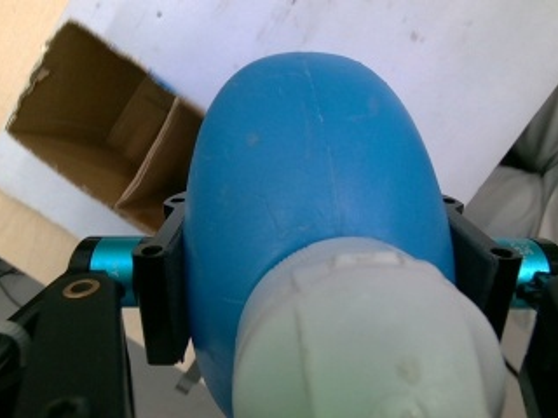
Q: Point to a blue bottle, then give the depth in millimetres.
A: (311, 183), 79 millimetres
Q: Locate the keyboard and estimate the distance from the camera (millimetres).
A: I can't spot any keyboard.
